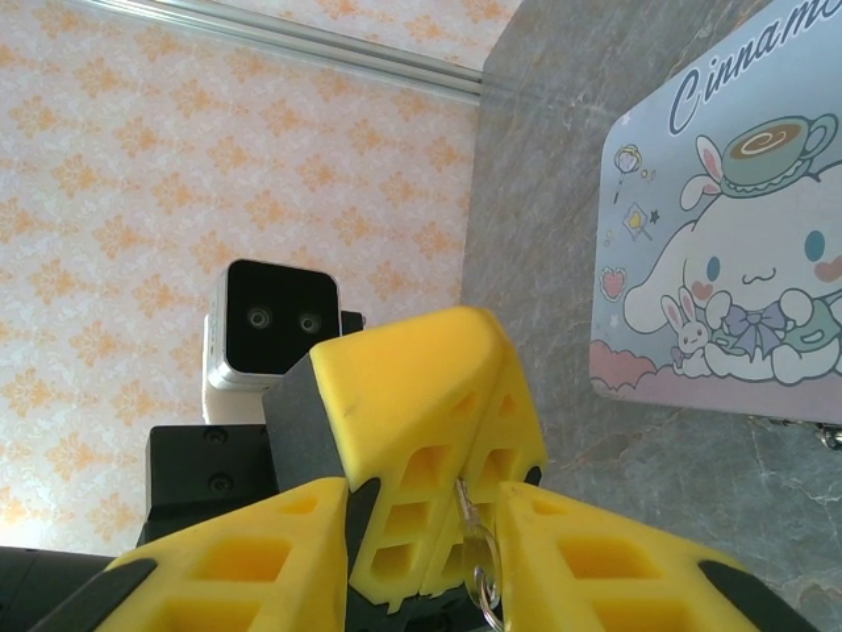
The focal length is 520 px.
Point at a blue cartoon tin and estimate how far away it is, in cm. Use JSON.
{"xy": [736, 263], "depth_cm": 16.1}
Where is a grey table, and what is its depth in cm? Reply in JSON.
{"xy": [554, 171], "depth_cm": 47.1}
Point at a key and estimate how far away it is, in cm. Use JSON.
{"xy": [466, 514], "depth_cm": 10.7}
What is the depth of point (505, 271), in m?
0.554
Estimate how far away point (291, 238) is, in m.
0.734
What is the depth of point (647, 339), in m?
0.198
